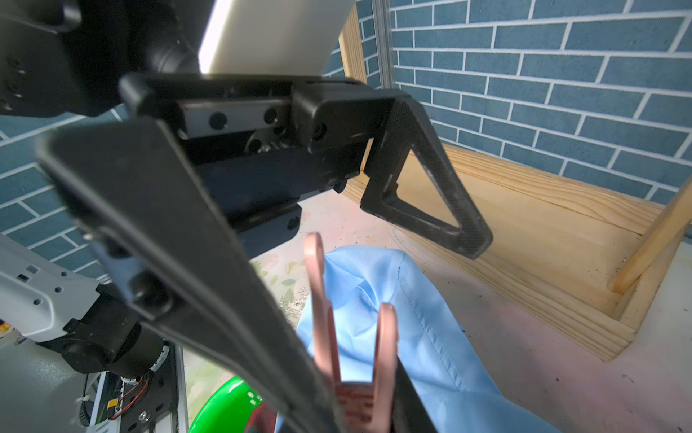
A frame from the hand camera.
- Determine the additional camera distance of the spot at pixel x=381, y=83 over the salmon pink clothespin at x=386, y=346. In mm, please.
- Relative to the camera, the spot at pixel x=381, y=83 is deeper than the salmon pink clothespin at x=386, y=346 by 668 millimetres.
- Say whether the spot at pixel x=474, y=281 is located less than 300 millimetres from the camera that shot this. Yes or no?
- no
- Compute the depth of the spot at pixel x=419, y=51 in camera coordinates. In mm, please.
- The depth of the spot at pixel x=419, y=51 is 611 millimetres.
